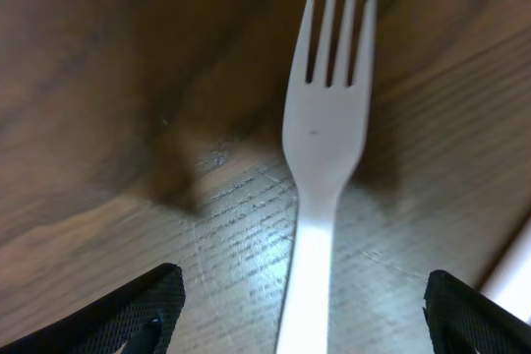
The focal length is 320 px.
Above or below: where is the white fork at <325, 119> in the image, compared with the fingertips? above
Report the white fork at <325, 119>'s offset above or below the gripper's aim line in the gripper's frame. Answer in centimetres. 4.4 cm up
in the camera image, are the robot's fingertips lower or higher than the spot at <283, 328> higher
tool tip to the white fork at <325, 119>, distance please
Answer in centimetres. 5.5 cm
